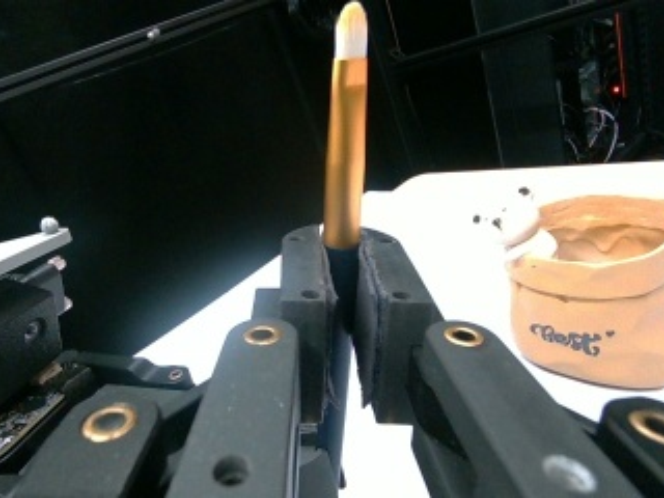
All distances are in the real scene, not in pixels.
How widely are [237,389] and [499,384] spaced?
3.5cm

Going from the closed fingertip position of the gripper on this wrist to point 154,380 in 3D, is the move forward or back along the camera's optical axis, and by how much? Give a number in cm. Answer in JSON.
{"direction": "forward", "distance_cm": 4.5}

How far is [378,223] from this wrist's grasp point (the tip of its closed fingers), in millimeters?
423

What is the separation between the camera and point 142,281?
106.5 cm

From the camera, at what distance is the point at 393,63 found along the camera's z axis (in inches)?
56.57

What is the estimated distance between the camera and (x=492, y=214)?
0.228 meters

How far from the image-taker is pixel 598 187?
450 mm

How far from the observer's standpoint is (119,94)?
38.80 inches

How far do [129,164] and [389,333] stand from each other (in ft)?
3.531

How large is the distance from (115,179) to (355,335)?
41.25 inches

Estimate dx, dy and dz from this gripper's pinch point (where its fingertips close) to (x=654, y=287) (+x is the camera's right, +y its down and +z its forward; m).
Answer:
(0.137, 0.010, 0.089)

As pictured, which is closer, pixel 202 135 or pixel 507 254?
pixel 507 254

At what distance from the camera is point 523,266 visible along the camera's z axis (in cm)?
22.8

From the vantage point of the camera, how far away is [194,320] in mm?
475

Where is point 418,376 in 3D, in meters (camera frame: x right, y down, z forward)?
(0.014, 0.021, 0.077)

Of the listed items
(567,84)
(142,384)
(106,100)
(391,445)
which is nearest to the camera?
(142,384)

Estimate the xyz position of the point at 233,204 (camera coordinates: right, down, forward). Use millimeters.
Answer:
(-268, -121, 1206)

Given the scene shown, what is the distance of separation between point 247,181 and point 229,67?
30.0 centimetres

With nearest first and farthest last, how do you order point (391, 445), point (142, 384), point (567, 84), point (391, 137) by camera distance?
point (142, 384)
point (391, 445)
point (391, 137)
point (567, 84)

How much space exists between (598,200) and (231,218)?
104.3 centimetres

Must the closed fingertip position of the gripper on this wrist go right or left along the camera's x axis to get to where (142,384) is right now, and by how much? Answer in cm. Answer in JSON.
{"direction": "left", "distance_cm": 6.9}

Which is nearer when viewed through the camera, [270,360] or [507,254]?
[270,360]

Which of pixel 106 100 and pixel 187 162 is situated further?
pixel 187 162

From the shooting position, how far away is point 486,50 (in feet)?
4.281

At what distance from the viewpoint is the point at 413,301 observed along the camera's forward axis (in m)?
0.078

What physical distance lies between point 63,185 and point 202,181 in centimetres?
32.6

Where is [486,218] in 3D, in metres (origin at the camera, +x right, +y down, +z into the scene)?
(0.077, -0.015, 0.231)
